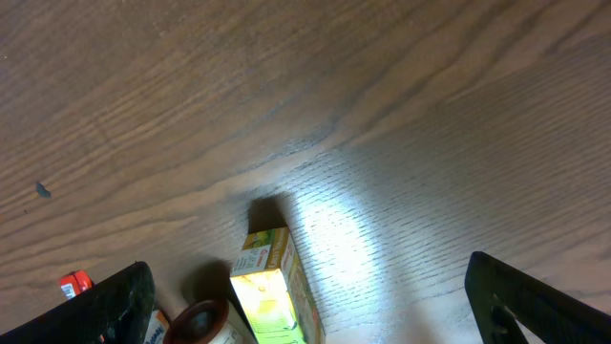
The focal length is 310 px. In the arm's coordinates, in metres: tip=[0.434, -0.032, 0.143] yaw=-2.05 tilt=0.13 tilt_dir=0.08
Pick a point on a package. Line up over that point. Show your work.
Package: at (268, 276)
Where the gripper would land: (317, 154)
Gap right in the picture ~ -0.031 m
Gap up in the picture ~ -0.075 m
Picture right, in the arm's axes = (cos(yaw), sin(yaw)) = (cos(-2.05), sin(-2.05)) = (-0.461, -0.887)
Picture up, in the arm's axes = (-sin(yaw), cos(yaw)) = (0.887, -0.461)
Move = gap right * picture right + gap up * picture up = -0.031 * (-0.461, -0.887) + (-0.075) * (0.887, -0.461) = (-0.052, 0.062) m
Goal = tip + move = (0.434, -0.032) + (-0.052, 0.062) = (0.382, 0.030) m
Length of the move = sqrt((-0.052)**2 + 0.062**2) = 0.081 m
Lined up already (within 0.02 m)? 0.081 >= 0.02, so no
